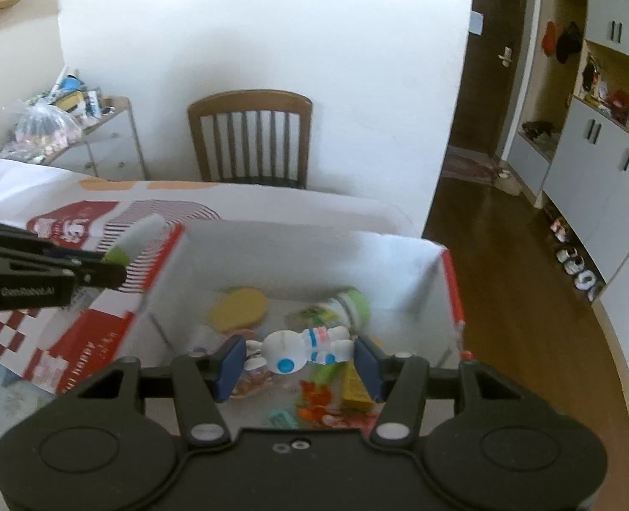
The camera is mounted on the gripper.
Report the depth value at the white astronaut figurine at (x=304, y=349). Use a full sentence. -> The distance from the camera to the white astronaut figurine at (x=304, y=349) comes out to 139 millimeters.
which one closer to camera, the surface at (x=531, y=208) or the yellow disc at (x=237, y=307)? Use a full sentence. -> Of the two, the surface at (x=531, y=208) and the yellow disc at (x=237, y=307), the one nearest the camera is the yellow disc at (x=237, y=307).
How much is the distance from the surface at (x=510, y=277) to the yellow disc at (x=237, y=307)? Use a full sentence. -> From the surface at (x=510, y=277) to the yellow disc at (x=237, y=307) it is 1665 millimeters.
